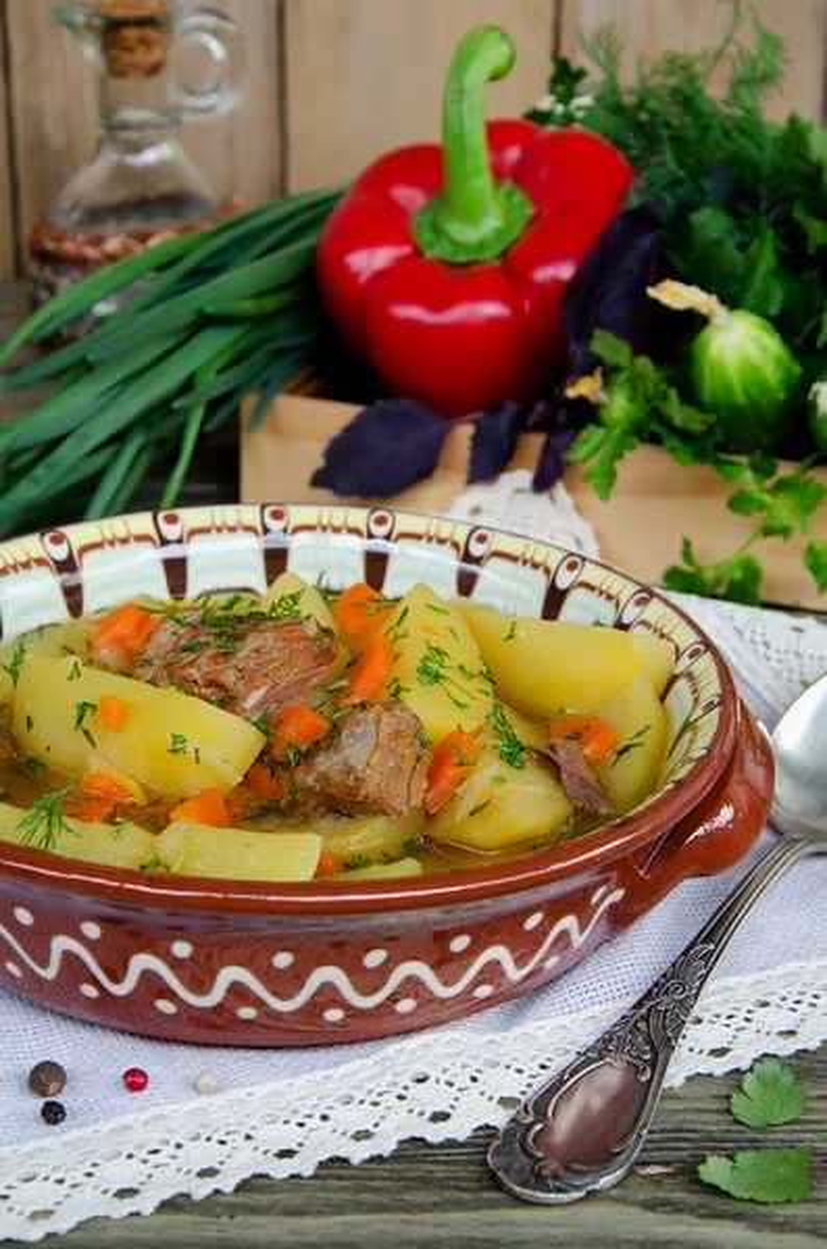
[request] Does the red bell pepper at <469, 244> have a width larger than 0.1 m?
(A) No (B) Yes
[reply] (A) No
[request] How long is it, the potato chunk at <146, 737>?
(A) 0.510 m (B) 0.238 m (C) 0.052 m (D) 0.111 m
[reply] (C) 0.052 m
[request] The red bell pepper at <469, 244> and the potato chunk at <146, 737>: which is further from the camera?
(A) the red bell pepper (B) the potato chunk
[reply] (A) the red bell pepper
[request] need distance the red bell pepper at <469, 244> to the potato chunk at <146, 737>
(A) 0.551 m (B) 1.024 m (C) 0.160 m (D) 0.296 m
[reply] (D) 0.296 m
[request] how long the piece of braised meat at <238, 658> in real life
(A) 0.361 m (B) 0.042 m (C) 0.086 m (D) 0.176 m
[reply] (B) 0.042 m
